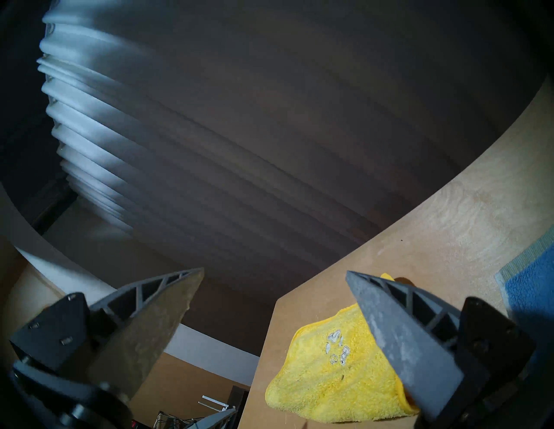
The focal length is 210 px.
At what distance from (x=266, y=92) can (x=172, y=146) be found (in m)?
0.637

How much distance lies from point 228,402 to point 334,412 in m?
1.354

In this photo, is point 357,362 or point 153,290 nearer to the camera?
point 153,290

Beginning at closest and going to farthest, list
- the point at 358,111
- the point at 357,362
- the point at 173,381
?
the point at 357,362 < the point at 358,111 < the point at 173,381

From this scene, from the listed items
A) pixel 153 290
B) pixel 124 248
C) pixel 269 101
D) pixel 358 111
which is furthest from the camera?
pixel 124 248

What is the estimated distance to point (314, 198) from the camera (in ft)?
3.561

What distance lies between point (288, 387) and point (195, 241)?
1617 millimetres

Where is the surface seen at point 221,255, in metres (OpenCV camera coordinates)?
(-0.458, 0.365, 1.806)

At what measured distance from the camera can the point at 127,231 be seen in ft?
7.139

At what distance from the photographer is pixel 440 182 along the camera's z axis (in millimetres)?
823

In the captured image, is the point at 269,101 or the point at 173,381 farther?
the point at 173,381

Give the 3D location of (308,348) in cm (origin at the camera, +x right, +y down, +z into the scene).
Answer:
(6.9, 26.8, 39.2)

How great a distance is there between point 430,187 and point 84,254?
9.962 ft

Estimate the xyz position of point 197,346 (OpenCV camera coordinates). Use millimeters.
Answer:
(-534, 934, 1372)

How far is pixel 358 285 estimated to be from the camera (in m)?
0.099

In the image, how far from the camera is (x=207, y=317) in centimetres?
208.2

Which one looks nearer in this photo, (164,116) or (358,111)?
(358,111)

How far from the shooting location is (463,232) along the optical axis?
23.0cm

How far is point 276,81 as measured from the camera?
0.751 meters

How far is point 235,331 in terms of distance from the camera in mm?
2094

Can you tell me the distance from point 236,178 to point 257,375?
0.900 m

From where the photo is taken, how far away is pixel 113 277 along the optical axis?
199.8 cm

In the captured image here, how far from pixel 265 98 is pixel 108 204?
1934 mm
